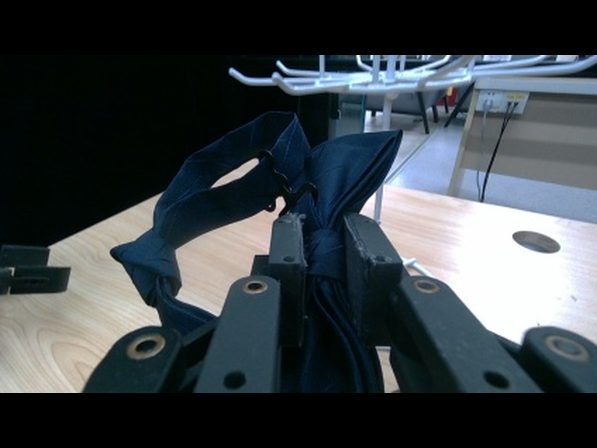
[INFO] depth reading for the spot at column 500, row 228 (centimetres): 41.0
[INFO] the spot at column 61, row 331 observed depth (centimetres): 28.4
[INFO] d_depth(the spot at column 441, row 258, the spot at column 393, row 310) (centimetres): 28.3
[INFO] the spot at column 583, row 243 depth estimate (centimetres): 37.7
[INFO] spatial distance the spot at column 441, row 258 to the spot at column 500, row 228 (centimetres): 12.1
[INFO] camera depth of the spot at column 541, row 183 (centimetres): 198.7
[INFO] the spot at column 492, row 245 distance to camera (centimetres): 37.8
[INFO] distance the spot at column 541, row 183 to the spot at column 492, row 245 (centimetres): 212.1
